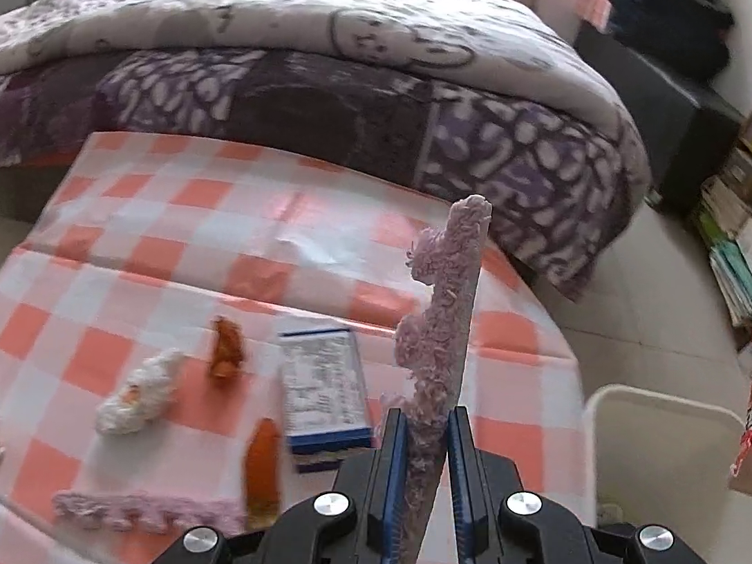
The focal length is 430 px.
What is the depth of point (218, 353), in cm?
28.8
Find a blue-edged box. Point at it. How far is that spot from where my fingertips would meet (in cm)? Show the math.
Where the fingertips would meet: pixel (426, 430), depth ≈ 13.1 cm
Blue-edged box: pixel (326, 424), depth ≈ 27.1 cm
Forward = object depth - fingertip depth = 27.1 - 13.1 = 14.0 cm
Right of the fingertips ≈ -6.7 cm
Down from the fingertips ≈ 3.5 cm
Total distance = sqrt(forward^2 + right^2 + down^2) = sqrt(14.0^2 + (-6.7)^2 + 3.5^2) = 15.9 cm
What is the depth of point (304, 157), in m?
0.491
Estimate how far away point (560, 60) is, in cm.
54.7
